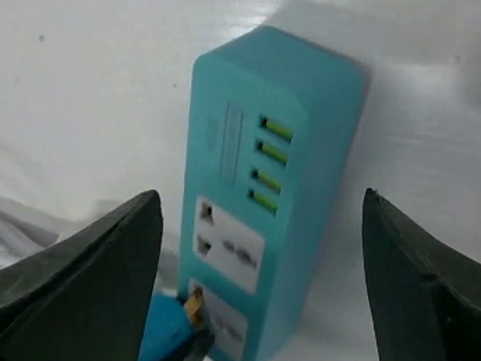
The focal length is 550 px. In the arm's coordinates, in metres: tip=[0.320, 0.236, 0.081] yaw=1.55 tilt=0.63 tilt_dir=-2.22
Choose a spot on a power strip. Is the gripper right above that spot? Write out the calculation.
Power strip: pixel (275, 98)
Going straight down, the gripper lands at: (308, 157)
Offset right in the picture ≈ -0.011 m
Offset up in the picture ≈ 0.019 m
Picture right, in the arm's axes = (cos(yaw), sin(yaw)) = (cos(1.55), sin(1.55)) = (0.021, 1.000)
Picture up, in the arm's axes = (-sin(yaw), cos(yaw)) = (-1.000, 0.021)
Move = offset right × picture right + offset up × picture up = -0.011 × (0.021, 1.000) + 0.019 × (-1.000, 0.021) = (-0.019, -0.011) m
Goal = tip + move = (0.320, 0.236) + (-0.019, -0.011) = (0.301, 0.225) m
Distance to move = √((-0.019)² + (-0.011)²) = 0.022 m
Lined up (within 0.02 m)? 0.022 ≥ 0.02, so no
